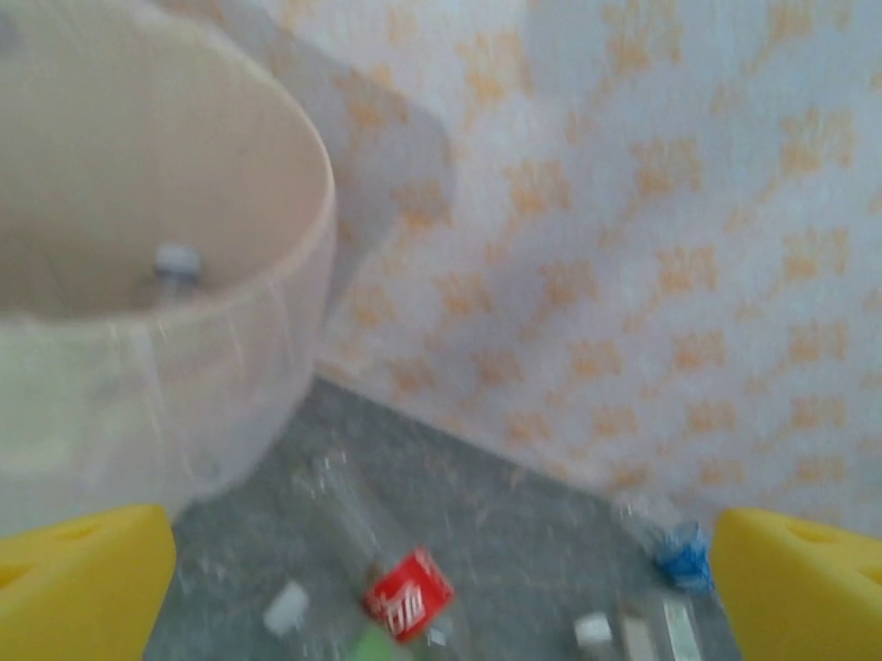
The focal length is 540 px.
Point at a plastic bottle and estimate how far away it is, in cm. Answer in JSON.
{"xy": [408, 595], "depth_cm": 40.5}
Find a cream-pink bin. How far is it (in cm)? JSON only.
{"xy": [148, 137], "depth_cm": 36.4}
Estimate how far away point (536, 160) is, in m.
0.407
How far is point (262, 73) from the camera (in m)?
0.322
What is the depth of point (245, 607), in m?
0.407
